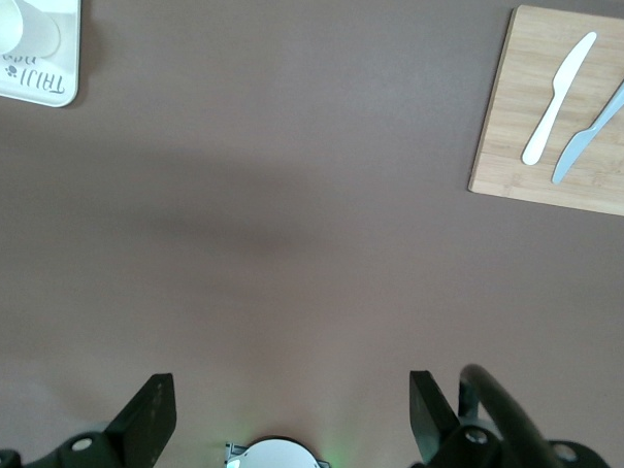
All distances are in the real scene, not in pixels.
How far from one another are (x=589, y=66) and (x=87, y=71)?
66.8 cm

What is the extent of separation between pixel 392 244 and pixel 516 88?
0.875 feet

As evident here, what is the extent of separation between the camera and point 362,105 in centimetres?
54.3

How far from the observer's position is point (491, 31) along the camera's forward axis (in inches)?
20.02

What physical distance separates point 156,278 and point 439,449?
59.8 centimetres

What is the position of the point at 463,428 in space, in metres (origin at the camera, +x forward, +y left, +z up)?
(0.107, -0.041, -0.053)

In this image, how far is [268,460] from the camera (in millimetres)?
669

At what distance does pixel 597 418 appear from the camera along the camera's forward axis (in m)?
0.653

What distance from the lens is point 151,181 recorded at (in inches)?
23.13

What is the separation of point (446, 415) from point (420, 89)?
498mm

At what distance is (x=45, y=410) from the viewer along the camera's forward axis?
2.337 ft

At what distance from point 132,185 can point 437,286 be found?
1.582 ft

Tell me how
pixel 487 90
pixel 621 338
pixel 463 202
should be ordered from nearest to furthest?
1. pixel 487 90
2. pixel 463 202
3. pixel 621 338

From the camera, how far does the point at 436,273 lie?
0.602m

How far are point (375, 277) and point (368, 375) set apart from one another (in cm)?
17.3

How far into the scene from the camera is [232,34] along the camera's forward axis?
0.528m

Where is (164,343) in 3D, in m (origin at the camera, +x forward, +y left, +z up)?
(0.660, 0.243, -0.181)

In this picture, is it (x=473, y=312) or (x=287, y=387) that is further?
(x=287, y=387)

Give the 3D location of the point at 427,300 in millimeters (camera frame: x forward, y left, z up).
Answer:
(615, -179, -103)

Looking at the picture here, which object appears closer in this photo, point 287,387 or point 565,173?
point 565,173

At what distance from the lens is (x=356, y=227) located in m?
0.590

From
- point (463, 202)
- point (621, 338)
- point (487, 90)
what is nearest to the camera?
point (487, 90)

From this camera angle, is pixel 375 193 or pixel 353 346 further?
pixel 353 346
